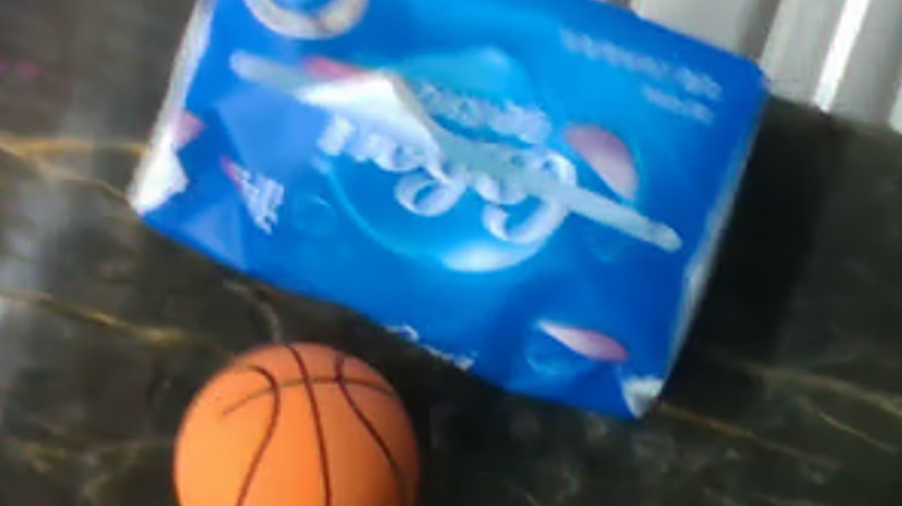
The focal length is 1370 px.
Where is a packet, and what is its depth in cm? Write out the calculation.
Position in the image: (449, 147)
Edge pixels: (186, 43), (710, 258)
Size in the image = √((710 - 186)² + (258 - 43)²) = 566 px
Physical size ≈ 13.9 cm
Distance = focal length · physical size / size in the image = 1370 · 13.9 / 566 = 33.6 cm
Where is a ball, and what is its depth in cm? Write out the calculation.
Position in the image: (294, 440)
Edge pixels: (175, 466), (415, 466)
Size in the image = 415 - 175 = 240 px
Physical size ≈ 5.8 cm
Distance = focal length · physical size / size in the image = 1370 · 5.8 / 240 = 33.1 cm
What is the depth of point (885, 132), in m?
0.385
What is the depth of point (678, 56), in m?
0.341
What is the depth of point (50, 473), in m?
0.380
